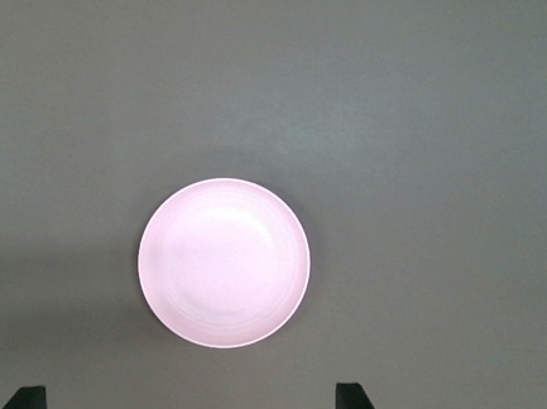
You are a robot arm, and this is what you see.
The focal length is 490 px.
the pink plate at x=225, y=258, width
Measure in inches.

about 7.7 inches

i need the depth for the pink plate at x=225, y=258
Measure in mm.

about 579 millimeters

